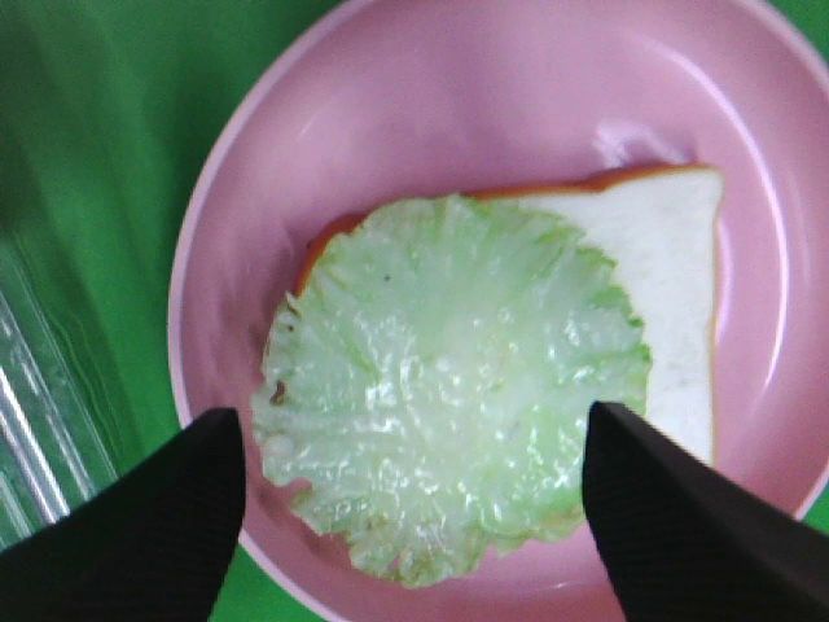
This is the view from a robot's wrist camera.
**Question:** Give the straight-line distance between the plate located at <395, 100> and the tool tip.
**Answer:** It measures 4.2 in.

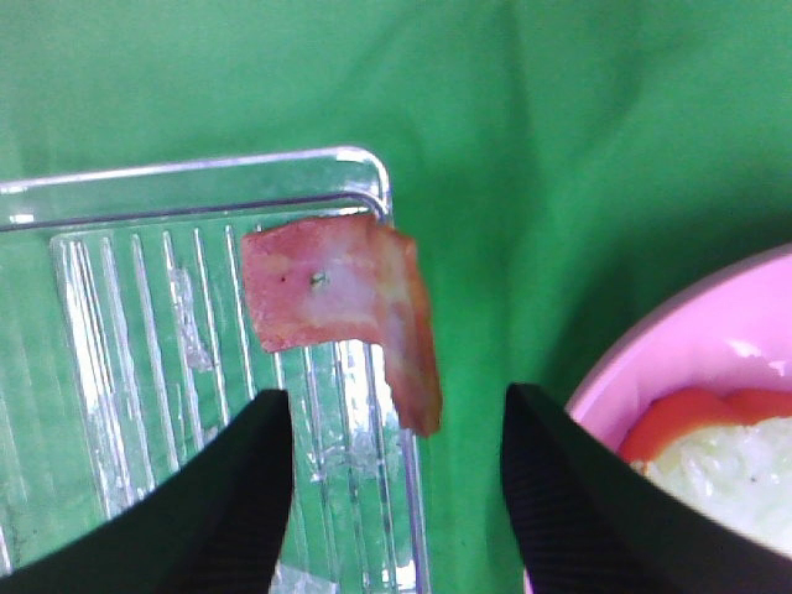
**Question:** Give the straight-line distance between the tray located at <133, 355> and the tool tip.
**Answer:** It measures 5.5 in.

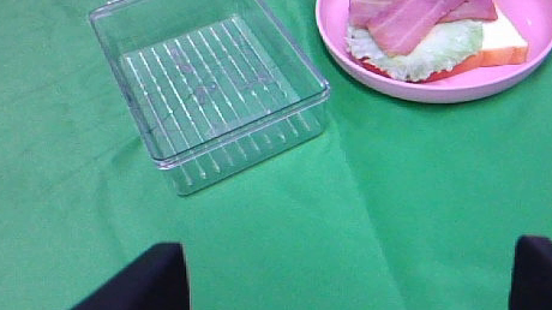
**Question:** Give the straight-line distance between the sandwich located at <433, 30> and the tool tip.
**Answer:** It measures 15.7 in.

